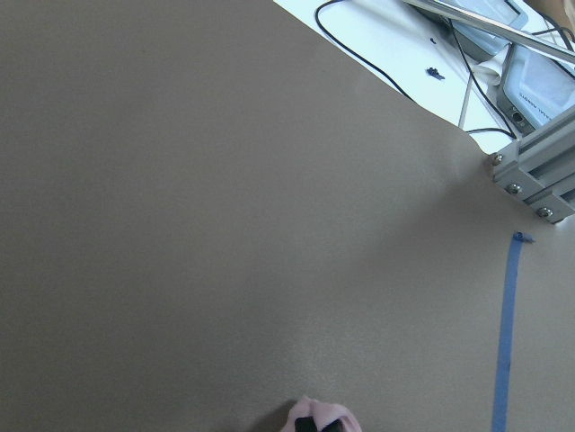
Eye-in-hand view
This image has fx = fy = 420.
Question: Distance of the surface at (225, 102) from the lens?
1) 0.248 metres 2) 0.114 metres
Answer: 1) 0.248 metres

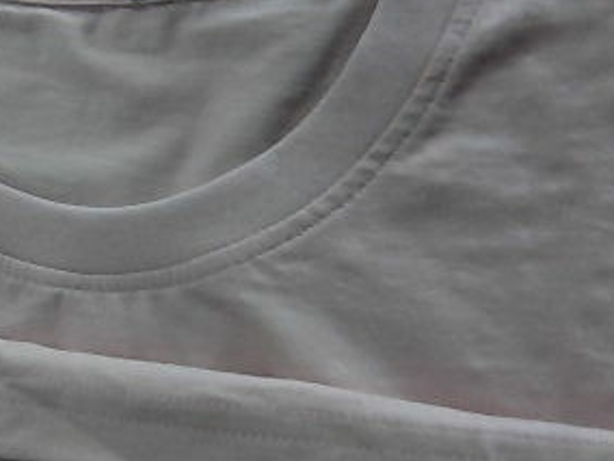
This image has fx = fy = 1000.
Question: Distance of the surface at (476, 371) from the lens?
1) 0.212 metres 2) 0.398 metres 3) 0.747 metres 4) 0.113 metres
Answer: 1) 0.212 metres

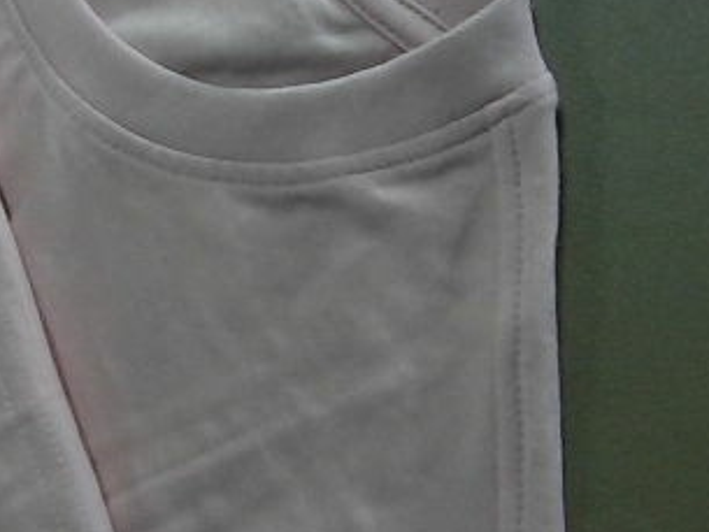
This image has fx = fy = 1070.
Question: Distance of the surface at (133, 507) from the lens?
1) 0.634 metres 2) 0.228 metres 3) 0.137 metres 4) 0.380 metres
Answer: 2) 0.228 metres

